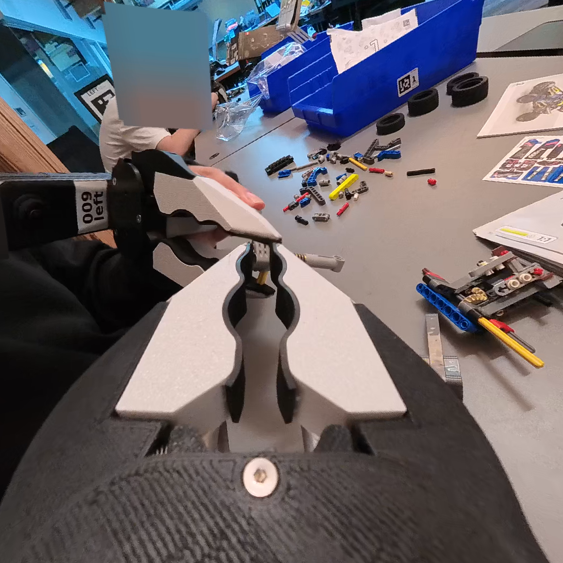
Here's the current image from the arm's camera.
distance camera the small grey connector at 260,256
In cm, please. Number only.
14.7
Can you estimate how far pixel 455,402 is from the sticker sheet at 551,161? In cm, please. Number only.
35.3
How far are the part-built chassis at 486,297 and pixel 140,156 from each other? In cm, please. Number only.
26.0
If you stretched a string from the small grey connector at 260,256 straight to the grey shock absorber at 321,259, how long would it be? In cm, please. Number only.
3.3
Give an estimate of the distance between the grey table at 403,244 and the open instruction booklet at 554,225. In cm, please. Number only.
10.8
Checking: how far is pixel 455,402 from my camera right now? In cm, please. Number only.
6.9
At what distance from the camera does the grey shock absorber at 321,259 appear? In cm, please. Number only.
15.7
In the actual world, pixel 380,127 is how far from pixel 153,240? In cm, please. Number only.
43.3
